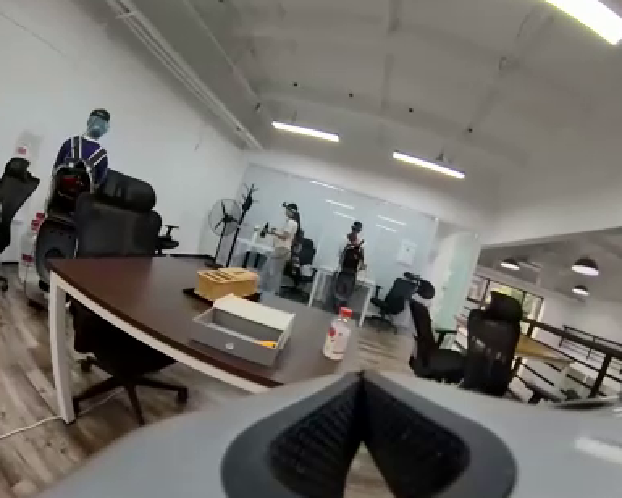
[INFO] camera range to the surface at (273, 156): 5.27 meters
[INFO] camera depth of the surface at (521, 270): 3.72 meters
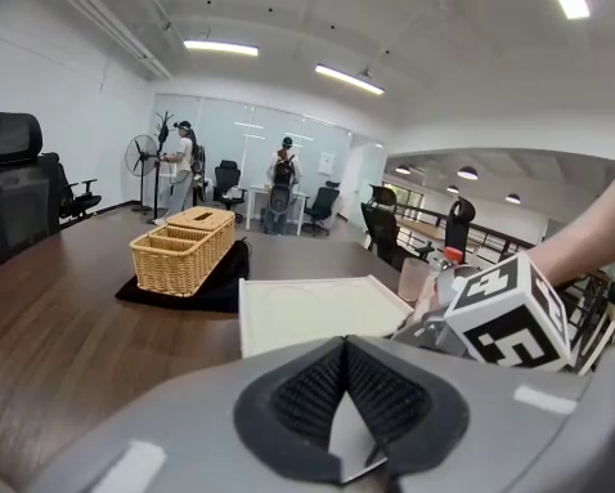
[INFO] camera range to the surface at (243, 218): 3.71 meters
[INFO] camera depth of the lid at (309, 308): 0.26 meters
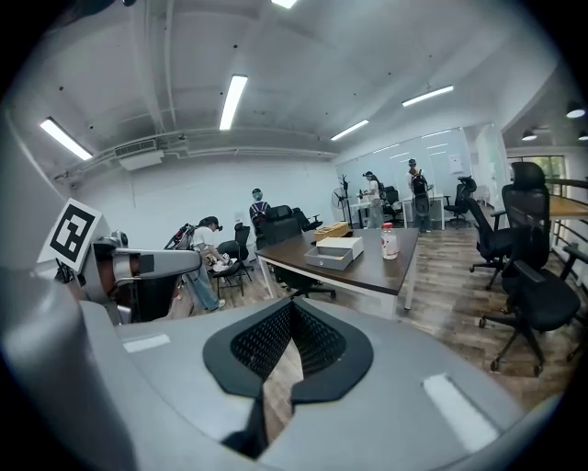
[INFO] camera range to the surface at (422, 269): 1.39 meters
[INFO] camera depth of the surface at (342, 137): 4.40 meters
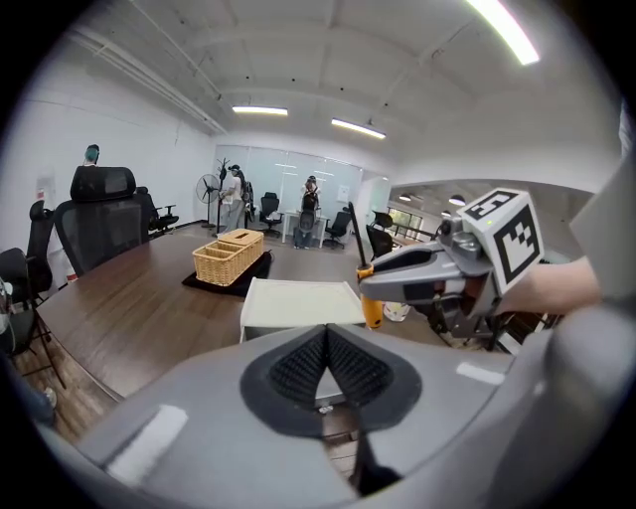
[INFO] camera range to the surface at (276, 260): 0.65 meters
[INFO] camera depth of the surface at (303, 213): 3.00 meters
